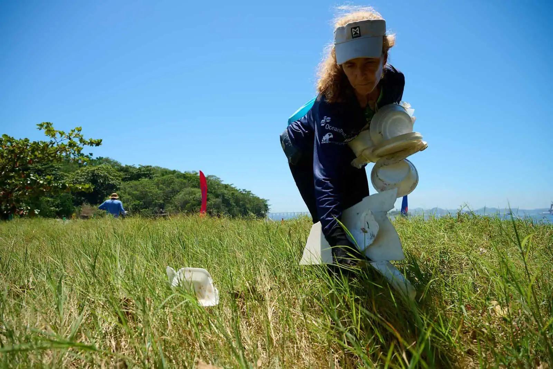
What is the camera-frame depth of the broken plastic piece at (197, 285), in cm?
169.6
